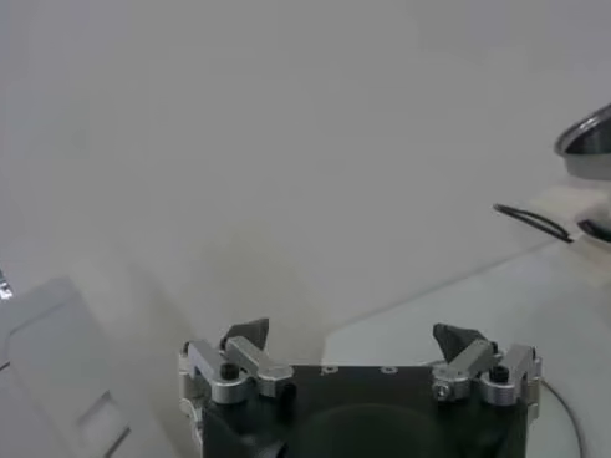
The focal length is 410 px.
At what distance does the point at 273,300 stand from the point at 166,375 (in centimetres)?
25.3

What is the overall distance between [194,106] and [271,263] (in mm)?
285

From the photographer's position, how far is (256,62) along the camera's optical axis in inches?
25.31

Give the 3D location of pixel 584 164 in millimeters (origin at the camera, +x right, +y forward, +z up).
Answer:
(221, 310, 51)

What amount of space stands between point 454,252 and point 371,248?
0.144 metres

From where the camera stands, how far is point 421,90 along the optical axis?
0.632 metres

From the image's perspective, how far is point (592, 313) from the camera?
478 millimetres

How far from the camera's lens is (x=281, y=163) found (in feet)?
2.214

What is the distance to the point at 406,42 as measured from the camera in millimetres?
618

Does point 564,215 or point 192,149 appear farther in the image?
point 192,149

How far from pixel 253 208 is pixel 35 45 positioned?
42.0cm

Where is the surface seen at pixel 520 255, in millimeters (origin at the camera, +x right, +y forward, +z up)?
(370, 680, -46)

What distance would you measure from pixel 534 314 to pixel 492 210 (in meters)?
0.203

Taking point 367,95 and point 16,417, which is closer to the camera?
point 16,417

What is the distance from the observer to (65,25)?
25.66 inches

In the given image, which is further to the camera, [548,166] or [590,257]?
[548,166]

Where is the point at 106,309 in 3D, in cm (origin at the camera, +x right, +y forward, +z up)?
(-35.5, 75.1, -14.4)

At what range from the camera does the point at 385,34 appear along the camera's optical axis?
0.618 m

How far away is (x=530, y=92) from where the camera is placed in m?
0.617

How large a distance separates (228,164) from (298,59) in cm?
20.0

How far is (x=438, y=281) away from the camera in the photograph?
0.703 meters

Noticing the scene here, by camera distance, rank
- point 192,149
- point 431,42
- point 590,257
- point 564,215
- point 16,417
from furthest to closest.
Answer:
point 192,149
point 431,42
point 16,417
point 590,257
point 564,215

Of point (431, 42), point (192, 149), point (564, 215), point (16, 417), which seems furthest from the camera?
point (192, 149)
